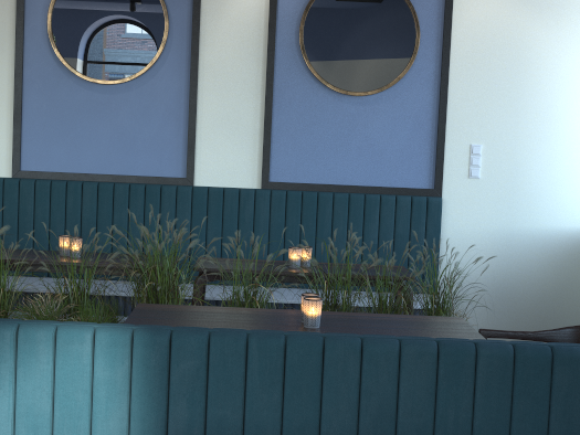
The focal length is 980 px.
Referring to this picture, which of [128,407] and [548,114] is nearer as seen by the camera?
[128,407]

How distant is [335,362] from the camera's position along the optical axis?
9.22 feet

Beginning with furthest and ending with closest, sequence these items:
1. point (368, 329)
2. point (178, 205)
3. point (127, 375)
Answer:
point (178, 205), point (368, 329), point (127, 375)

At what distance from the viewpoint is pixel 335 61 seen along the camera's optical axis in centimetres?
696

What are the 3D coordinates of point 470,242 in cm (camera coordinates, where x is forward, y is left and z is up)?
(710, -130, -18)

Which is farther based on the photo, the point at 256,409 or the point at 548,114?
the point at 548,114

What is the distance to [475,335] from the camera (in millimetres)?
4000

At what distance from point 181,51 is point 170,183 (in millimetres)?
945

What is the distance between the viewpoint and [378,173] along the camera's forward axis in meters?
7.04

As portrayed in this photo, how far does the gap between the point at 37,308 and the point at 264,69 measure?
2.79 metres

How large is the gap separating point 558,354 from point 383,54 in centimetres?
441

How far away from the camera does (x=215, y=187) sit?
6.99 meters

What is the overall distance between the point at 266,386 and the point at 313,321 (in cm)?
116

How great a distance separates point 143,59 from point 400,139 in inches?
75.6

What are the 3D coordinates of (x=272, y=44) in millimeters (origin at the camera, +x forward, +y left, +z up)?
(6923, 126, 1223)

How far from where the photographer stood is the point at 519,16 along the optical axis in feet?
22.9

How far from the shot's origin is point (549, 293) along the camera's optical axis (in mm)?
7150

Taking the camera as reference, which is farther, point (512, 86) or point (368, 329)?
point (512, 86)

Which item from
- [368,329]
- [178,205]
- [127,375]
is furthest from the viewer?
[178,205]

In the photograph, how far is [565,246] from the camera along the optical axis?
7.13m

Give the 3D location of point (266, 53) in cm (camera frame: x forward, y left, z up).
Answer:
(695, 17, 117)

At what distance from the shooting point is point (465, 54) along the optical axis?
6.99 m

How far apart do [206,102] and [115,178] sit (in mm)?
845
